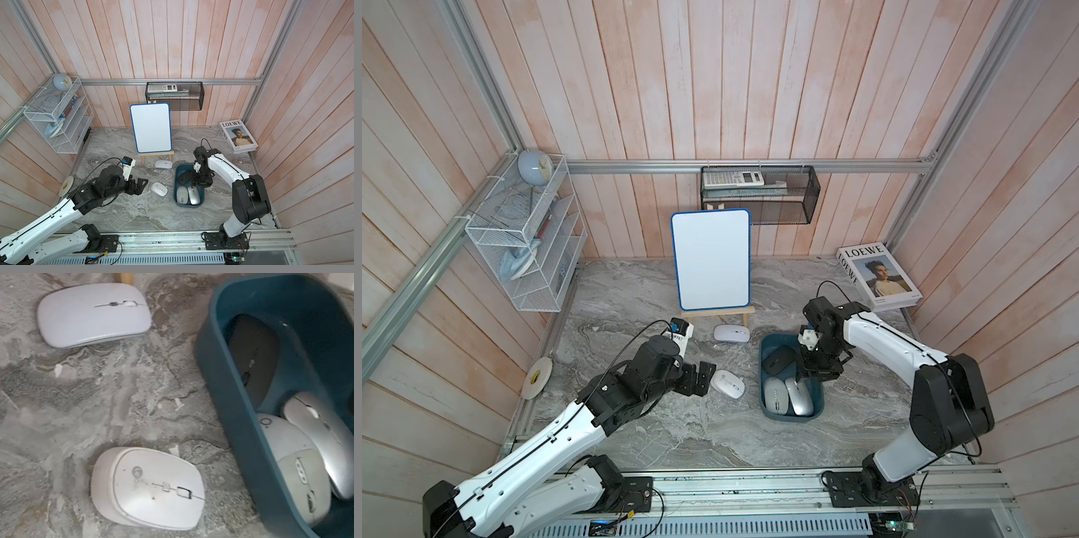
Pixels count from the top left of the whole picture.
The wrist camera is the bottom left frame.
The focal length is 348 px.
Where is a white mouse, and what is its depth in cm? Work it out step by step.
Pixel: (150, 489)
Opposite edges: (91, 481), (205, 494)
Apparent span = sqrt((205 - 91)**2 + (494 - 481)**2) = 115 px
Physical span ~ 9.8 cm
Depth = focal length * physical span / apparent span = 348 * 9.8 / 115 = 29.7 cm
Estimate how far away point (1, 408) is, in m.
0.293
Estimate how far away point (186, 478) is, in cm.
29.3
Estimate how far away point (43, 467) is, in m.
0.286
